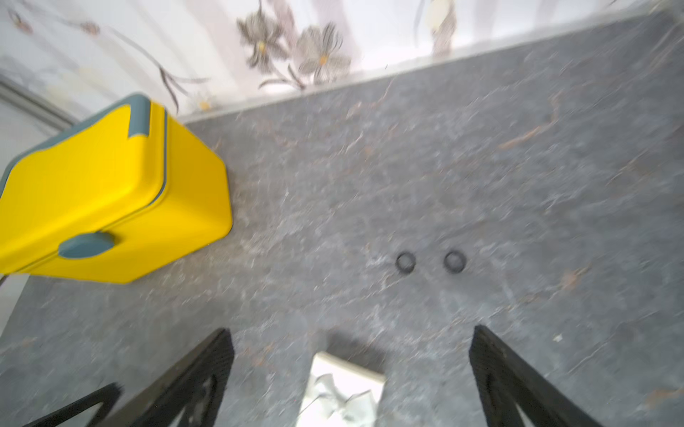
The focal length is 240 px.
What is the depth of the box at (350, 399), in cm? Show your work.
Real size ≈ 7.1 cm
Edge pixels: (306, 388), (378, 407)
Size in pixels = √((378 - 306)² + (407 - 388)²) = 74 px
Distance from the camera = focal length × real size / size in pixels = 240 × 7.1 / 74 = 23.0 cm
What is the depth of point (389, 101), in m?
0.400
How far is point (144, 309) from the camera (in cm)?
36.0
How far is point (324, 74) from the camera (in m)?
0.444
